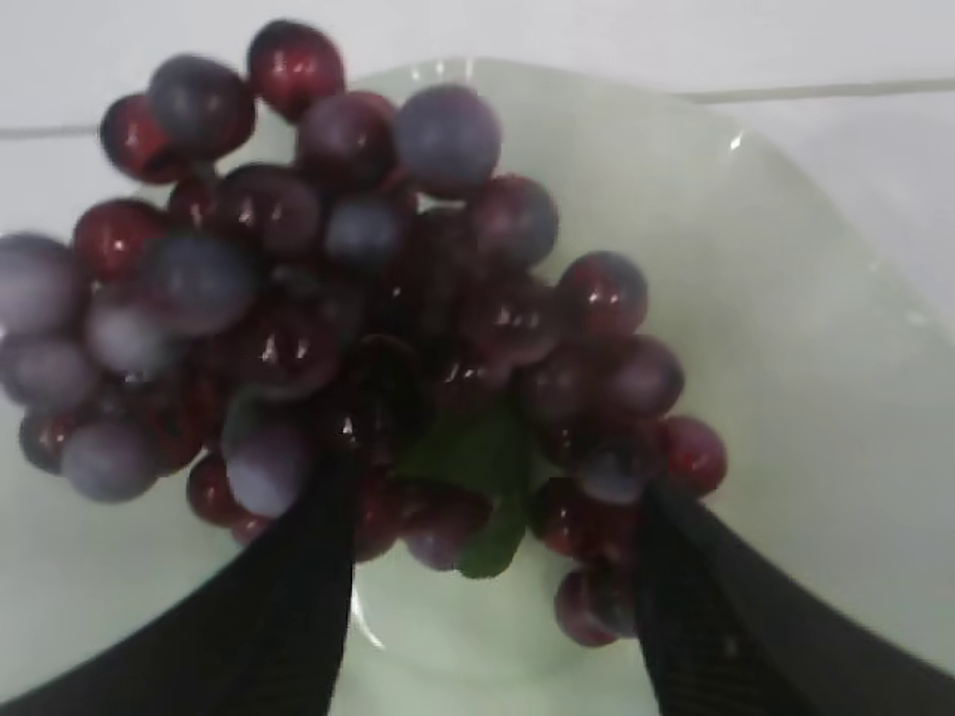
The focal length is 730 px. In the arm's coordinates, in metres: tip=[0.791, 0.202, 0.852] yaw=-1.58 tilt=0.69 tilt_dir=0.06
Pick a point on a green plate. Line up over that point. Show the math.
Green plate: at (808, 345)
Going straight down, the gripper lands at: (497, 537)
Offset right in the picture: about 0.077 m
Offset up in the picture: about 0.048 m
Picture right, in the arm's axes = (cos(yaw), sin(yaw)) = (cos(-1.58), sin(-1.58)) = (-0.009, -1.000)
Picture up, in the arm's axes = (-sin(yaw), cos(yaw)) = (1.000, -0.009)
Move = offset right * picture right + offset up * picture up = 0.077 * (-0.009, -1.000) + 0.048 * (1.000, -0.009) = (0.047, -0.077) m
New position = tip + move = (0.791, 0.202) + (0.047, -0.077) = (0.838, 0.125) m
Length of the move = sqrt(0.047^2 + (-0.077)^2) = 0.090 m
Lined up before moving (within 0.02 m)? 0.090 >= 0.02, so no
